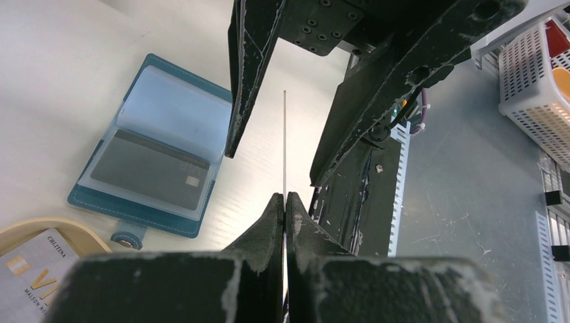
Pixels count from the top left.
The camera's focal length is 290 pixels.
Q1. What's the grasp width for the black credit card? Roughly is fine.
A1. Approximately 5 cm.

